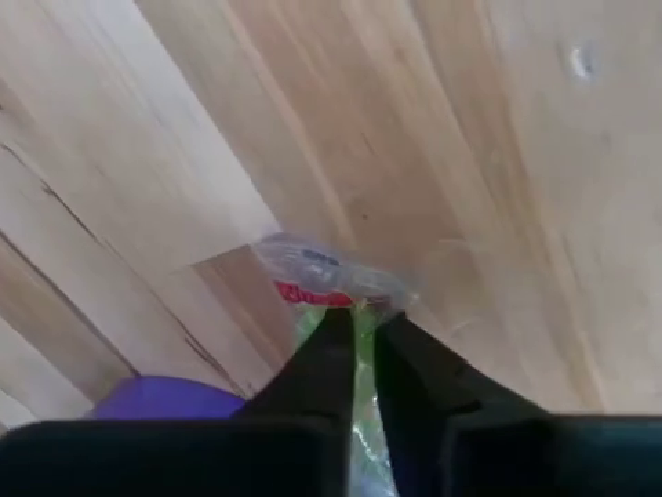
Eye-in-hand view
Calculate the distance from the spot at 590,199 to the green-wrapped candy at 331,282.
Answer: Roughly 5.2 centimetres.
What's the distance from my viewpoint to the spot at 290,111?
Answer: Estimated at 7.8 centimetres.
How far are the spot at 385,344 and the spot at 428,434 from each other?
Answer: 2.3 centimetres
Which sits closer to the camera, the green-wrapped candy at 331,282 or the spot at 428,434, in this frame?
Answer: Going with the spot at 428,434.
